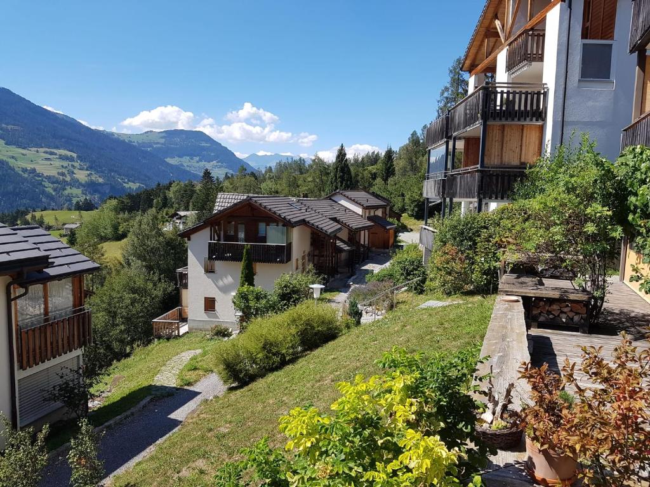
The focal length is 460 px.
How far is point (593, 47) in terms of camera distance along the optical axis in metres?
15.1

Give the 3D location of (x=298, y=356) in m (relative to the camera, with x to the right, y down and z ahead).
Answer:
(-0.84, 3.54, 14.29)

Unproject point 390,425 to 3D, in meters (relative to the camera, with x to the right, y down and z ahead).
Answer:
(0.51, 1.42, 3.58)

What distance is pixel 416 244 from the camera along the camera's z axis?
1309 inches

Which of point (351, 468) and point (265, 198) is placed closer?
point (351, 468)

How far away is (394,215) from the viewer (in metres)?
58.3

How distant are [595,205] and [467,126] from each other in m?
10.4

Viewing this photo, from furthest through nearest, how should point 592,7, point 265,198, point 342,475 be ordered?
point 265,198, point 592,7, point 342,475

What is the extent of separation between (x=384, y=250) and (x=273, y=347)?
30770 millimetres

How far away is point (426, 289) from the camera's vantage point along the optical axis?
1888 cm

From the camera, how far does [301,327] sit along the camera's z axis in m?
14.8

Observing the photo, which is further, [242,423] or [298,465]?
[242,423]

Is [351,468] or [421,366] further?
[421,366]

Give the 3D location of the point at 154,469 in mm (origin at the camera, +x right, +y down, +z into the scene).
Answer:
(-3189, 4235, 8570)

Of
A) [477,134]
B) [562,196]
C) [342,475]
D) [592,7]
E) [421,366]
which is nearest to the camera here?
[342,475]

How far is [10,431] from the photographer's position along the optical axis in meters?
8.30

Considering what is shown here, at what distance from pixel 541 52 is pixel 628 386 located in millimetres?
16881

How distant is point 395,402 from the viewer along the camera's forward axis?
3543 mm

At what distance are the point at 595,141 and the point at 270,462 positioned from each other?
32.4 feet

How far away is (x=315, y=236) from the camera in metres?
30.7

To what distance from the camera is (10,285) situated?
1005 centimetres

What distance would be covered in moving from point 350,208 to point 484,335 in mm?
35125

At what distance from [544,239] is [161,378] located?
14.0 m
